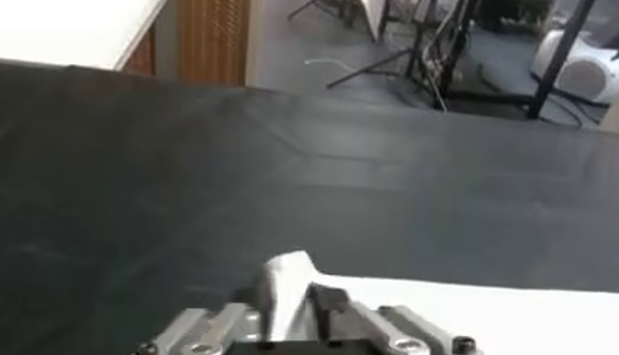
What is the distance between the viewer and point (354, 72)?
2543mm

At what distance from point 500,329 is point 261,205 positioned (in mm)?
144

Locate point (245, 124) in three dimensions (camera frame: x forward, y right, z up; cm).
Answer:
(34.7, -4.7, 3.9)

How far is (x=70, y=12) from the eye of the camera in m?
0.503

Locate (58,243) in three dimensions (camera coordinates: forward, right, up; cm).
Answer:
(23.0, -12.6, -3.3)

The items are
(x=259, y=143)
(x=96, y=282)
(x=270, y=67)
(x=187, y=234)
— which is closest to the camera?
(x=96, y=282)

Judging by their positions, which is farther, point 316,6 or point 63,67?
point 316,6

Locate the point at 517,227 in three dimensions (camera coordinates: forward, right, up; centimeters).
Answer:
(30.3, 12.7, -3.1)

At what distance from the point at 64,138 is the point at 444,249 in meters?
0.245

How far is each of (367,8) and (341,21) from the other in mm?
334

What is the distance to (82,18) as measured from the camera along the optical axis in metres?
0.494

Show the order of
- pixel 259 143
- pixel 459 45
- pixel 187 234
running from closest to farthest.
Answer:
pixel 187 234
pixel 259 143
pixel 459 45

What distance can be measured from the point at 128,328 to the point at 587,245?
0.876 ft

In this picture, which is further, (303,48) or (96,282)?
(303,48)

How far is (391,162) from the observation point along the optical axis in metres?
0.339

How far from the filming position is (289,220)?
0.273 metres

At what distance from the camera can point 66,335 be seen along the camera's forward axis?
0.626 feet

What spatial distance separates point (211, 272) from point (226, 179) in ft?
0.250

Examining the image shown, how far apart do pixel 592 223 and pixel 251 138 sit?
230 millimetres

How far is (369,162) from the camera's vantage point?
33.5 centimetres

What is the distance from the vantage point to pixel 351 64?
263.6 cm

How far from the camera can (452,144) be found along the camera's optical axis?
1.221 ft

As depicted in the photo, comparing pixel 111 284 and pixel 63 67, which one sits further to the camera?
pixel 63 67
